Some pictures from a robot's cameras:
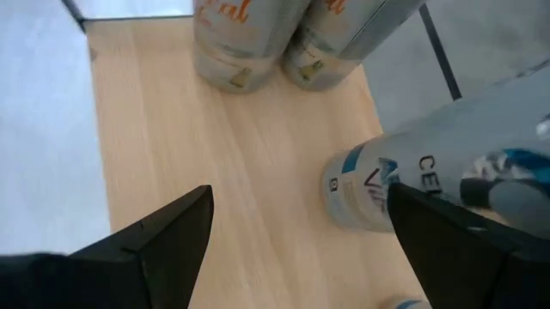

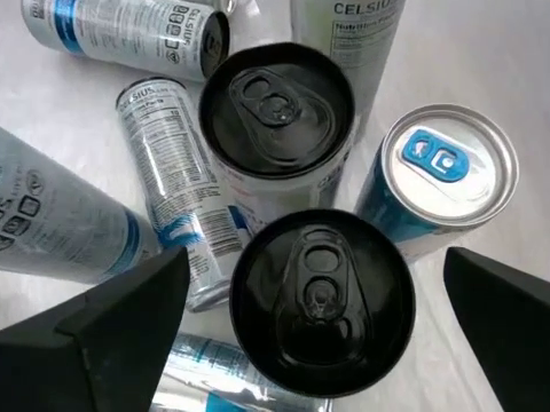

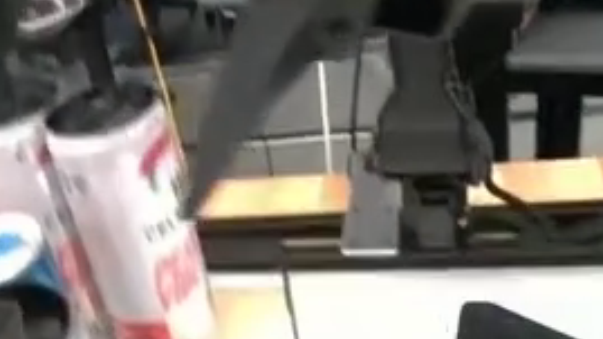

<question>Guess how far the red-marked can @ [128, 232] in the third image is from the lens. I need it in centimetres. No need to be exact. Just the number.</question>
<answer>32</answer>
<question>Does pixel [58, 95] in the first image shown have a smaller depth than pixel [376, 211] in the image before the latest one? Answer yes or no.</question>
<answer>No</answer>
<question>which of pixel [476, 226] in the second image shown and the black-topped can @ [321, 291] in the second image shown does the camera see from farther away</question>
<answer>pixel [476, 226] in the second image shown</answer>
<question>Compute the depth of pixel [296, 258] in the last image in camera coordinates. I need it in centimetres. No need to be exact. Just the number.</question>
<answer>69</answer>
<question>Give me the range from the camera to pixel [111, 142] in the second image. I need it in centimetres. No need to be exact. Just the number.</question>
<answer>31</answer>
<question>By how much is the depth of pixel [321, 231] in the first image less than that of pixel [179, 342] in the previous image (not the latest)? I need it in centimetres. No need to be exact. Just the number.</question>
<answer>3</answer>
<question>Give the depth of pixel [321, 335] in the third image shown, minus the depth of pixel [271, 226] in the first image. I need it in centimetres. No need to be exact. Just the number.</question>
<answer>43</answer>
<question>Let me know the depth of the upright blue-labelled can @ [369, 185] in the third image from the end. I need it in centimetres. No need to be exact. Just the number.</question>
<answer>14</answer>
